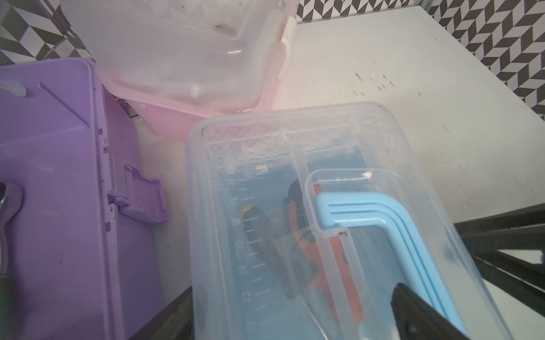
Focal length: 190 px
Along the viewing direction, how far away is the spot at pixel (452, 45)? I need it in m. Approximately 0.457 m
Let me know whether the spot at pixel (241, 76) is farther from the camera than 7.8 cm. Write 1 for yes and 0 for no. 1
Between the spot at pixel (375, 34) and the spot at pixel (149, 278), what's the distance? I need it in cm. Approximately 56.9 cm
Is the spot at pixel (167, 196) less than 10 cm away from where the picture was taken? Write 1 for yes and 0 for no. 0
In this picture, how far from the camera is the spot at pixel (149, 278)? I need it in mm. Approximately 164 mm
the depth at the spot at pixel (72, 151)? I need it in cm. Approximately 22.8 cm
